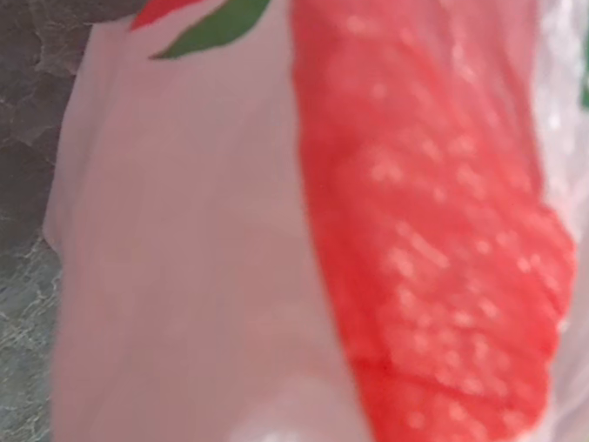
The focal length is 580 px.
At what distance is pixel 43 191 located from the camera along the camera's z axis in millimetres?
241

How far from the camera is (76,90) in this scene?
0.24 metres

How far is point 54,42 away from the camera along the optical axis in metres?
0.24

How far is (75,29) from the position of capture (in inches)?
9.54
